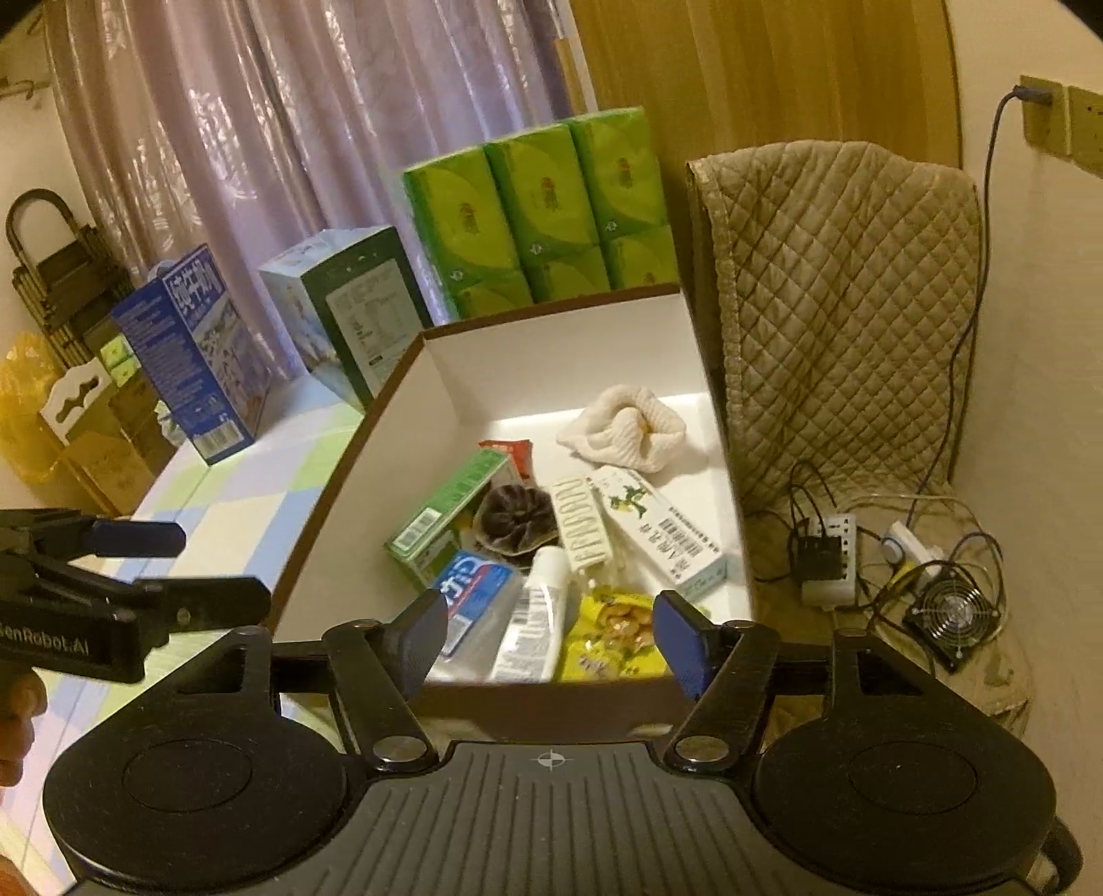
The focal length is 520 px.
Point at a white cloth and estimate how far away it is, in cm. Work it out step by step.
Position in the image: (626, 427)
Edge pixels: (590, 404), (663, 466)
Span in the image = √((663 - 590)² + (466 - 404)²) = 96 px
Physical span ≈ 7.3 cm
Distance = focal length · physical span / span in the image = 520 · 7.3 / 96 = 39.5 cm
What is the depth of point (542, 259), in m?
0.487
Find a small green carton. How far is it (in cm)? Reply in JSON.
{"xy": [534, 166], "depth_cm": 42.6}
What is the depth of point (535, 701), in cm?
19.5
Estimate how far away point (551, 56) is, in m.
1.001
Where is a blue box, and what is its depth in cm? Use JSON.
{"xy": [181, 324], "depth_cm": 52.4}
